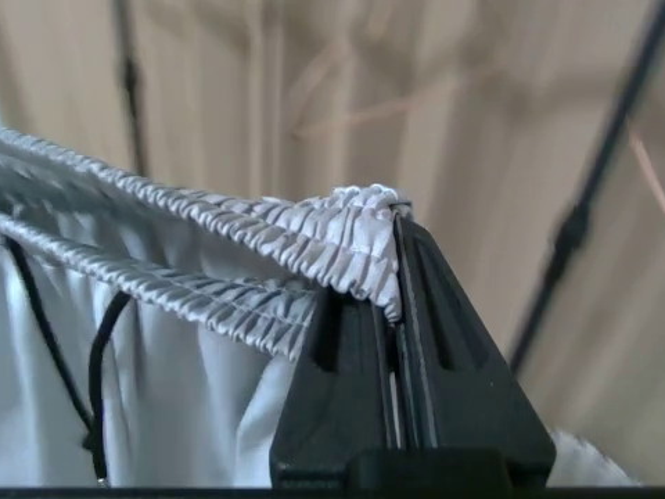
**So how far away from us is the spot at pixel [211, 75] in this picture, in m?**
0.867 m.

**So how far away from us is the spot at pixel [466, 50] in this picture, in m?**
0.651 m.

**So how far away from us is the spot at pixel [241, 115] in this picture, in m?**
0.930 m.

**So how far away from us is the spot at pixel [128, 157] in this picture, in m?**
1.149 m.

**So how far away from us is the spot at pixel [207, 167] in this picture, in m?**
0.978 m.

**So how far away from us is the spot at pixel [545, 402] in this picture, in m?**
0.866 m.

